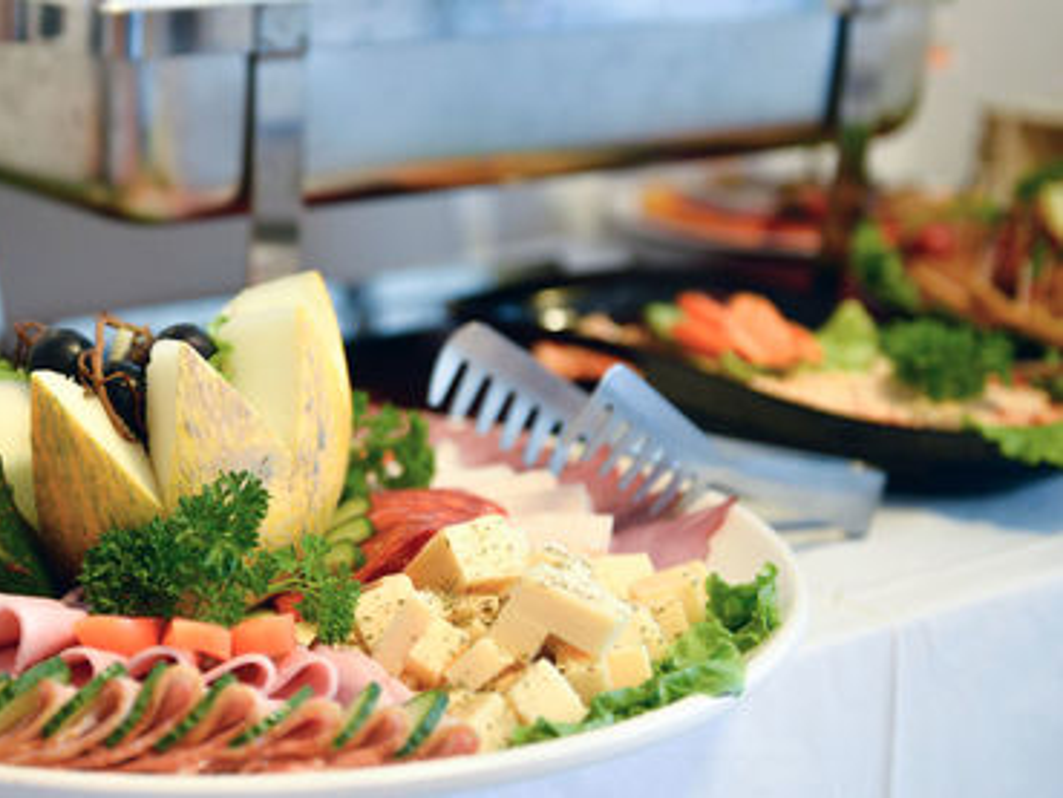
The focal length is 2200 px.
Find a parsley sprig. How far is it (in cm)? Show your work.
Position in the image: (214, 566)
Edges: (84, 557), (355, 583)
Apparent span = √((355 - 84)² + (583 - 557)²) = 272 px
Actual span ≈ 9.4 cm
Depth = focal length · actual span / apparent span = 2200 · 9.4 / 272 = 76.0 cm
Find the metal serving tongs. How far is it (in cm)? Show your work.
Position in the image: (643, 439)
Edges: (436, 370), (868, 514)
Apparent span = √((868 - 436)² + (514 - 370)²) = 455 px
Actual span ≈ 19.2 cm
Depth = focal length · actual span / apparent span = 2200 · 19.2 / 455 = 92.8 cm
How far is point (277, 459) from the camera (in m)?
0.802
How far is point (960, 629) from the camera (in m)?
0.936
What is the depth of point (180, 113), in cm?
99.6
